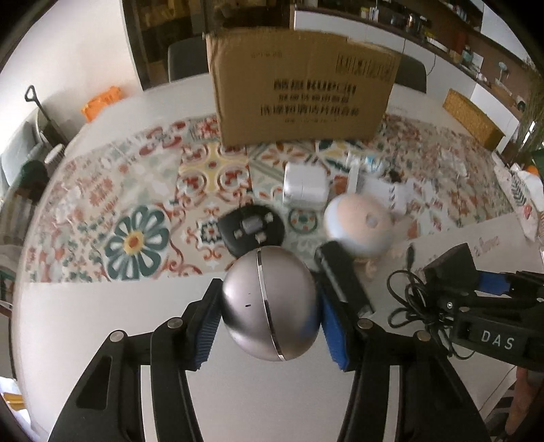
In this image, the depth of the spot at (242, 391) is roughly 12.8 cm.
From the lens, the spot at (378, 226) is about 16.5 cm away.
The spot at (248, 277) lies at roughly 9.6 cm from the camera.
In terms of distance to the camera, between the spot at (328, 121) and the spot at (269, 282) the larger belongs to the spot at (328, 121).
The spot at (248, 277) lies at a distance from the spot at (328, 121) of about 24.2 cm.
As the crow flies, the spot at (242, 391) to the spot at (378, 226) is 17.8 cm.
